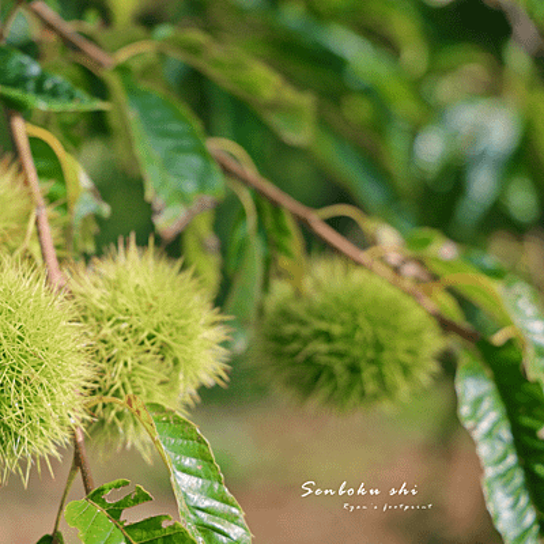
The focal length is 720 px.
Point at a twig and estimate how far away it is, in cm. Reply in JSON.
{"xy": [48, 257], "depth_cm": 21.2}
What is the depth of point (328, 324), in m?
0.297
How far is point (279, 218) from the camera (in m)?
0.310
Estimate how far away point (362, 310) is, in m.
0.298
